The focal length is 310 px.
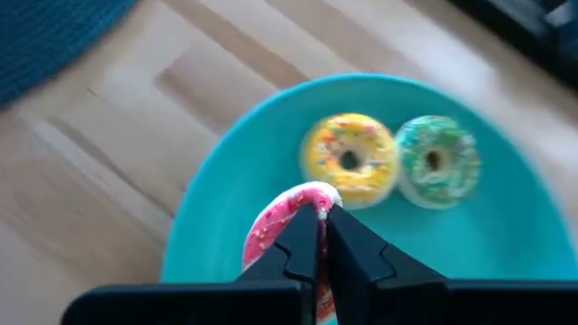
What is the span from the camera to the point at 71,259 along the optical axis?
0.443 feet

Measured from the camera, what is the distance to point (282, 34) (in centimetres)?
18.8

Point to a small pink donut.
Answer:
(274,229)

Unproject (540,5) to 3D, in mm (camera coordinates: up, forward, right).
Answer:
(113, 218, 180)

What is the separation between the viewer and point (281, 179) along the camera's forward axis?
0.153m

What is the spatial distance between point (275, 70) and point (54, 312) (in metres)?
0.154

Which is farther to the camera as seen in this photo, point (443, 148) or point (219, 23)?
point (219, 23)

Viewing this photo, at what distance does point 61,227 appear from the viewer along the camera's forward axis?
0.452ft

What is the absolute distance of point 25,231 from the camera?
0.444 ft

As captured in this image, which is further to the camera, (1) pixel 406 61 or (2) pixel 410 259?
(1) pixel 406 61

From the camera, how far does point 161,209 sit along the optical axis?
14.7 centimetres

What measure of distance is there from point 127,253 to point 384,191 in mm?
120

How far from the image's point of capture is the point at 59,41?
0.159m

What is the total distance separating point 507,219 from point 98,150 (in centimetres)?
21.7

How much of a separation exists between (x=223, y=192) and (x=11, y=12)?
0.473ft

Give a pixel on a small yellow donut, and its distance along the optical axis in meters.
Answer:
[352, 158], 0.152 meters

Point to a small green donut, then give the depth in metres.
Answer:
(435, 162), 0.159 metres

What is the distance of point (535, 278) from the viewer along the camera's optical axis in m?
0.161

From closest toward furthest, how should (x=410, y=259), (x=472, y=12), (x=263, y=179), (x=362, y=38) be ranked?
(x=410, y=259) → (x=263, y=179) → (x=362, y=38) → (x=472, y=12)

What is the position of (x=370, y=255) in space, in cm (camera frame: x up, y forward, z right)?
(-2.0, 6.8, 1.8)
